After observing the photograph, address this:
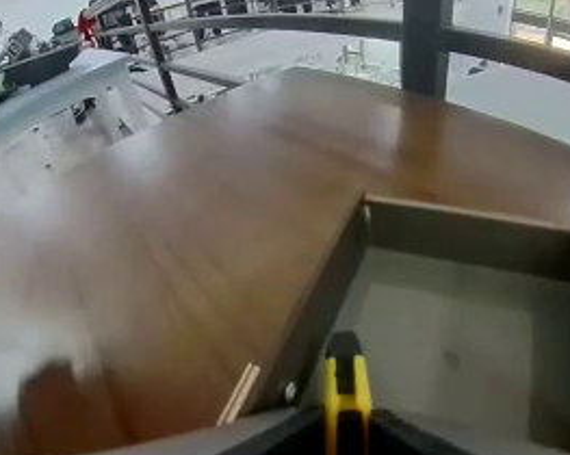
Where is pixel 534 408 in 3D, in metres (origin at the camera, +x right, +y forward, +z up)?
(0.104, 0.102, -0.078)

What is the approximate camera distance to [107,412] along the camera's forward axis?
15.7 centimetres

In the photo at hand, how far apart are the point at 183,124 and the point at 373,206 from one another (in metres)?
0.318

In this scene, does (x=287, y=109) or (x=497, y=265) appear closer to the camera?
(x=497, y=265)

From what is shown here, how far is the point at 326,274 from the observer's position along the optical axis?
14.9cm

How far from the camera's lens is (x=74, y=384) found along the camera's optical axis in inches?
6.86

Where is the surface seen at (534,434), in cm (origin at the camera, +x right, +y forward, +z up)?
(10.0, 9.4, -8.7)

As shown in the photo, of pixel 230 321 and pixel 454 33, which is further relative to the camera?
pixel 454 33

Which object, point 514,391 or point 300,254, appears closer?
point 514,391

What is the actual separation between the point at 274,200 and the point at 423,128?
0.562ft

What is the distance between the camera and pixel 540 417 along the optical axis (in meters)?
0.098

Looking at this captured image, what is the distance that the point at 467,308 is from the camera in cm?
14.6

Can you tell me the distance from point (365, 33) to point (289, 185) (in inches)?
15.57

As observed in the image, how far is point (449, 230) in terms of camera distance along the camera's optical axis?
160mm

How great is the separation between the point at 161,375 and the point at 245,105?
345 millimetres

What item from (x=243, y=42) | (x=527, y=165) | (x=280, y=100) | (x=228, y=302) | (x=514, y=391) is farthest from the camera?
(x=243, y=42)

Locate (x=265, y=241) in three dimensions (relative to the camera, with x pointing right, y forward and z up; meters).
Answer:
(-0.013, 0.226, -0.009)

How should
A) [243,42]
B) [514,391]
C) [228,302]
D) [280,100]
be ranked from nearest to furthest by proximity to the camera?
[514,391] < [228,302] < [280,100] < [243,42]

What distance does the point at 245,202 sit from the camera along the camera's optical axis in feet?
0.866

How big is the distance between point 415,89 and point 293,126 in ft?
0.765

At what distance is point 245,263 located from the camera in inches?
8.45

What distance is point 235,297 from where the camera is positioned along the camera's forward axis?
0.196 meters

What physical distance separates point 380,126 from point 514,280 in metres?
0.217
